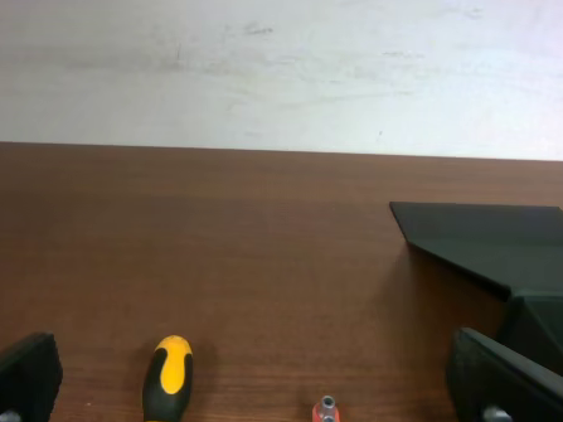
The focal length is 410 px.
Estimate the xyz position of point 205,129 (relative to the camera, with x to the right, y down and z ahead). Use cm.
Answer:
(-11.4, -12.3, 60.8)

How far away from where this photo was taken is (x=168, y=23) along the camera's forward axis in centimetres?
53.4

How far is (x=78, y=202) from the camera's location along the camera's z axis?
47.1 centimetres

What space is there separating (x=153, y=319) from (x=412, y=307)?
0.22m

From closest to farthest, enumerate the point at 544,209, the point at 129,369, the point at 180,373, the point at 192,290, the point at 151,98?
1. the point at 180,373
2. the point at 129,369
3. the point at 192,290
4. the point at 544,209
5. the point at 151,98

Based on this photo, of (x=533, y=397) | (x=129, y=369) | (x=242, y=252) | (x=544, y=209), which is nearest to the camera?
(x=533, y=397)

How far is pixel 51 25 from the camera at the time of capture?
1.745 feet

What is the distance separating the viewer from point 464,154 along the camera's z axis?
2.082 ft

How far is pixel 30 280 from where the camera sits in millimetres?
353

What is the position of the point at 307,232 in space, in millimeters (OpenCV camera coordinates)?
(28, 23, 444)

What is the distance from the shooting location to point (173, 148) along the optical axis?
61.8 cm

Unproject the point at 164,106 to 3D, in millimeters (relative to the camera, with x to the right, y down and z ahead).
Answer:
(-172, -153, 589)

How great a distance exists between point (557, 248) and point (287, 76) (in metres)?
0.38

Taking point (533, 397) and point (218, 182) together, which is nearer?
point (533, 397)

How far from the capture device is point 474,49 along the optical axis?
1.828ft

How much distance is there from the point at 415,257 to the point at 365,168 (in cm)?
20.5

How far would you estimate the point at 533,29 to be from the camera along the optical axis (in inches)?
21.51

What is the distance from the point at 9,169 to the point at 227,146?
30.6 centimetres

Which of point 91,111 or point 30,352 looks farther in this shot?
point 91,111

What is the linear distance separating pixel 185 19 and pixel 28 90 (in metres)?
0.26

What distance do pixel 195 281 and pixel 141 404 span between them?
0.12m

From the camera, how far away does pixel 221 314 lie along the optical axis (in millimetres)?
335

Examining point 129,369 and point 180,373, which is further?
point 129,369
